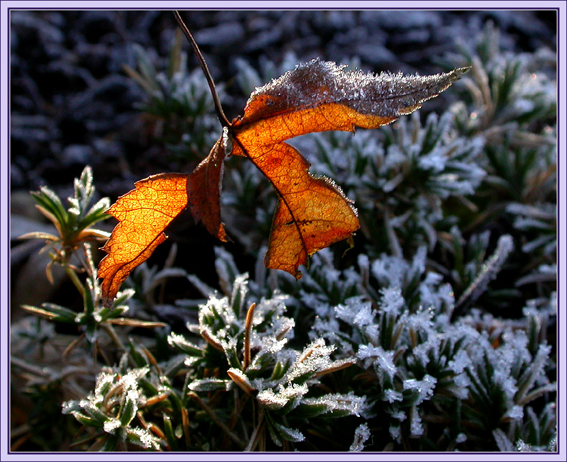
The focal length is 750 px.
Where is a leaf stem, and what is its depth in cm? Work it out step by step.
Position in the image: (205, 71)
Edges: (177, 11), (228, 125)
Span in the image = sqrt((228 - 177)^2 + (125 - 11)^2) = 125 px
Real span ≈ 1.8 cm
Distance from the camera = focal length * real span / span in the image = 750 * 1.8 / 125 = 10.8 cm
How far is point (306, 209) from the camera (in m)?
0.11
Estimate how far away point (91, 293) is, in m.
0.14
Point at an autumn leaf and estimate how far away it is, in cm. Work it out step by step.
Position in the image: (276, 160)
Edges: (98, 272), (464, 70)
Span in the image = sqrt((464 - 98)^2 + (272 - 70)^2) = 418 px
Real span ≈ 6.0 cm
Distance from the camera = focal length * real span / span in the image = 750 * 6.0 / 418 = 10.8 cm
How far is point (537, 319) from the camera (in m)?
0.15
